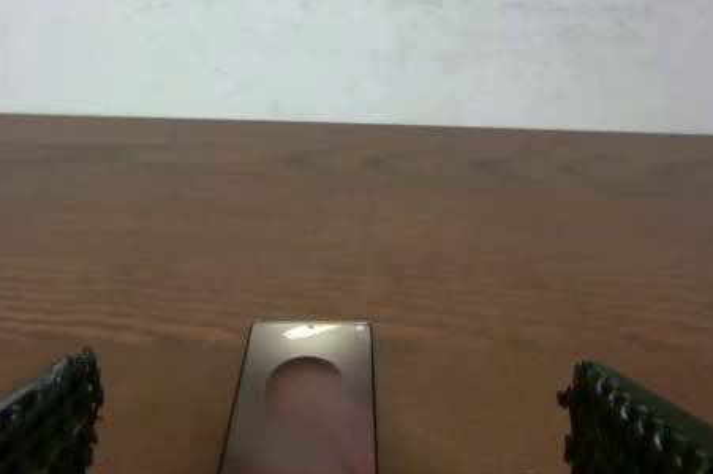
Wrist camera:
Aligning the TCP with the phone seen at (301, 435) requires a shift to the left.
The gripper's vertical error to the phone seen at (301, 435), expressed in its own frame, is 0.16 m down.
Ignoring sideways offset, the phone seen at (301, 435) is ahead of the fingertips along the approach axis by 0.12 m.
